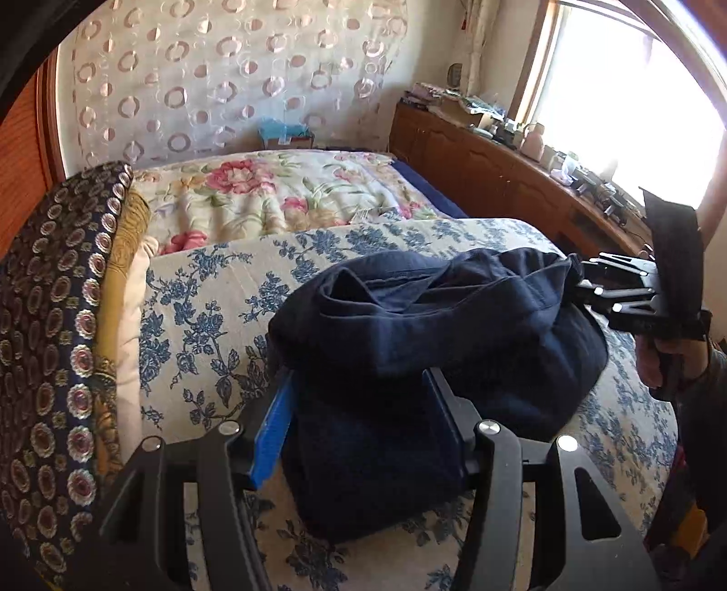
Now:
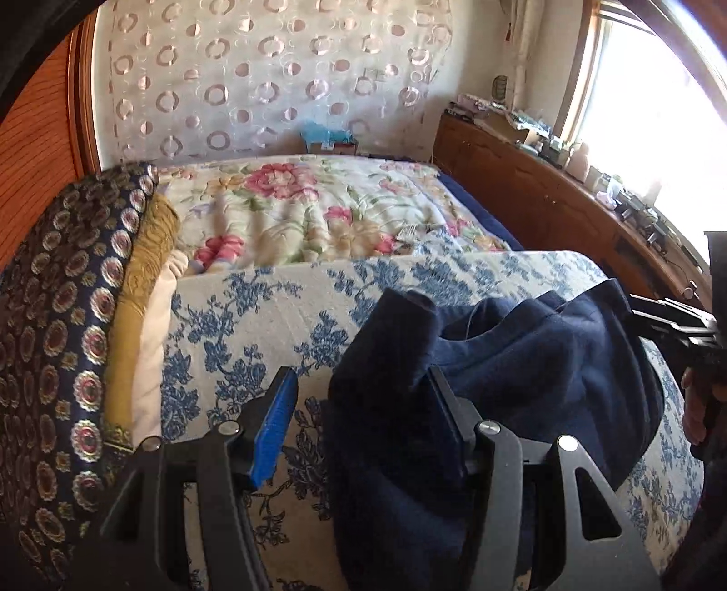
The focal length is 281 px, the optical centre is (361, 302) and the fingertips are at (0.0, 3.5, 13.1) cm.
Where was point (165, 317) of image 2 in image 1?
[141, 285]
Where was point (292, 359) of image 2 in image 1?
[244, 309]
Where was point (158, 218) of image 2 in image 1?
[134, 206]
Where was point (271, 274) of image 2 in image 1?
[227, 248]
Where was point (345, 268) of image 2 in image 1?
[288, 238]
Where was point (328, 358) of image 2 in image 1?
[273, 306]
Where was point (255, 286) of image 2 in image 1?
[214, 257]
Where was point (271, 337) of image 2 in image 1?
[227, 294]
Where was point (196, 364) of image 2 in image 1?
[167, 320]
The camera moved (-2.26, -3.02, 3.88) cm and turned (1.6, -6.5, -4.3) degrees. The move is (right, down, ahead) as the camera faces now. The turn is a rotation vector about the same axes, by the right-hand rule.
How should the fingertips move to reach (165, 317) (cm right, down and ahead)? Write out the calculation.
In image 1: (141, 285)
Lens distortion: too large to triangulate
Estimated depth ≈ 15.3 cm
Right of the camera ≈ -13.0 cm
Down from the camera ≈ 1.0 cm
From the fingertips = (right, down, depth) - fingertips = (-13.0, 1.0, 15.3) - (0.0, 3.5, 13.1) = (-13.0, -2.5, 2.2) cm
Would the fingertips close on that exact spot? no
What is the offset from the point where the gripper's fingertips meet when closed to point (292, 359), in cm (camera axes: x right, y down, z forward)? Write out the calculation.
In image 1: (244, 309)
Lens distortion: small
Corrected for the turn = (244, 309) rotated by (-1.6, 6.5, 4.3) degrees = (279, 309)
Parallax in y = 309 - 359 = -50 px
Pixels from centre = 309 - 302 = 7 px
Depth = (focal length × move down - pixels from centre × move ahead) / parallax = (281 × (-3.02) - 7 × 3.88) / (-50) = (-848.62 - 27.16) / (-50) = -875.78 / (-50) = 17.5 cm
Right of the camera ≈ -4.4 cm
Down from the camera ≈ 3.7 cm
From the fingertips = (right, down, depth) - fingertips = (-4.4, 3.7, 17.5) - (0.0, 3.5, 13.1) = (-4.4, 0.2, 4.4) cm
Would the fingertips close on that exact spot? no
